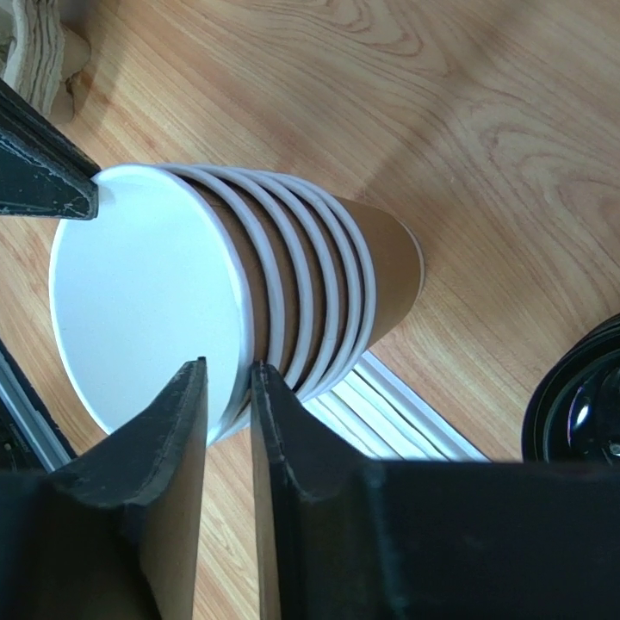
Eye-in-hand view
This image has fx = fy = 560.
What depth does the camera see the top cup at 131,291 at (m)? Reply in plain English. Answer: The top cup at 131,291 sits about 0.191m away.
My fingers vs the top cup at 131,291: how far apart, left to right (m)? Reply in plain English. Answer: It comes to 0.033m left.
